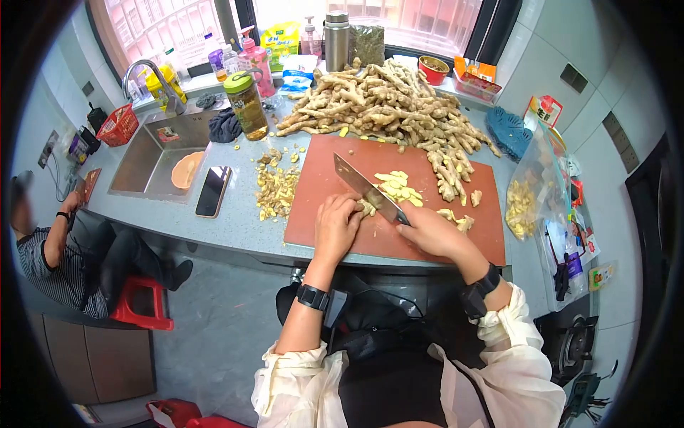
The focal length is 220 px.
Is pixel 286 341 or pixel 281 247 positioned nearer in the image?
pixel 286 341

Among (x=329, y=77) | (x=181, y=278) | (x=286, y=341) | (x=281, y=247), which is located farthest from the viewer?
(x=181, y=278)

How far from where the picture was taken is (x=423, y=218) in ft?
1.102

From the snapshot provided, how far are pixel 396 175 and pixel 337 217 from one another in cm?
19.8

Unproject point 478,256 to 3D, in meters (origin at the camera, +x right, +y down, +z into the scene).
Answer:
(0.218, 0.077, 0.296)

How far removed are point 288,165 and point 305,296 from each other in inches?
12.74

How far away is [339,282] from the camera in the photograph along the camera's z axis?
659mm

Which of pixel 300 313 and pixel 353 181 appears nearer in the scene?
pixel 300 313

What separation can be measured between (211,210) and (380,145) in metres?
0.463

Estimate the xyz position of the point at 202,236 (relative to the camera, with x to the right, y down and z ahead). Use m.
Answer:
(-0.345, 0.068, 0.455)

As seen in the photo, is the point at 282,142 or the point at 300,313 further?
the point at 282,142

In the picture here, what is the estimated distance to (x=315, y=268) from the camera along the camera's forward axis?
0.384 metres

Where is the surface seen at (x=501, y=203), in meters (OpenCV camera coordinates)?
(0.447, -0.017, 0.497)

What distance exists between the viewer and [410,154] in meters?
0.537

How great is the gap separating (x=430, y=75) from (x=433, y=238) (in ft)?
1.992

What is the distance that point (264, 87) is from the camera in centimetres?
61.8

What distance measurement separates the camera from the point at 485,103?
2.104 feet

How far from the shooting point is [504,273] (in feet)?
1.485

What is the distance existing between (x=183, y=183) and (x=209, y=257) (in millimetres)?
637

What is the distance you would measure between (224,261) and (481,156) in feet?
4.700

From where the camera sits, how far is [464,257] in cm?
29.7

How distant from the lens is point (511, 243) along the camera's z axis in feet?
1.489

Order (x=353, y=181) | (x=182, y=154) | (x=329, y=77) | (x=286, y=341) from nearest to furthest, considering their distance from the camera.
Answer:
(x=286, y=341) → (x=353, y=181) → (x=329, y=77) → (x=182, y=154)
